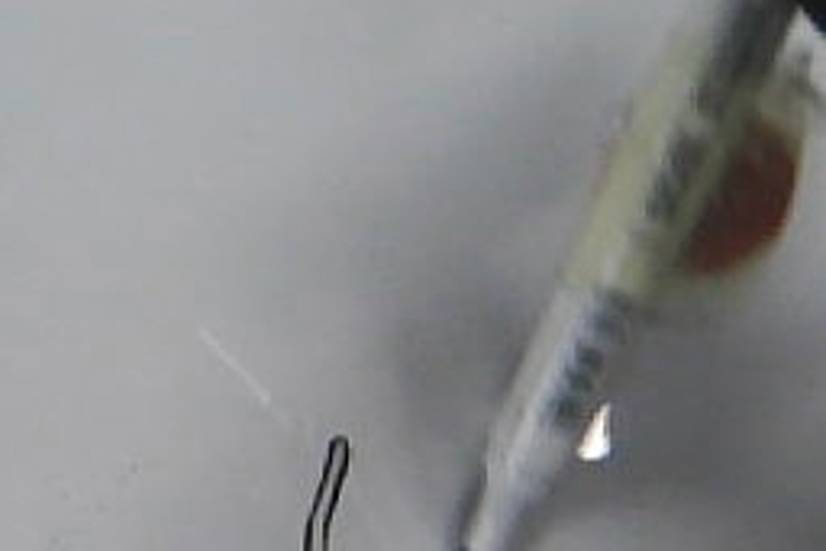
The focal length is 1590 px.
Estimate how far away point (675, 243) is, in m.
0.234
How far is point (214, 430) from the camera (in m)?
0.250
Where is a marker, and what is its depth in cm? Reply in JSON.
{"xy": [688, 120], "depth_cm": 22.5}
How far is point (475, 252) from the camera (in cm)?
29.2
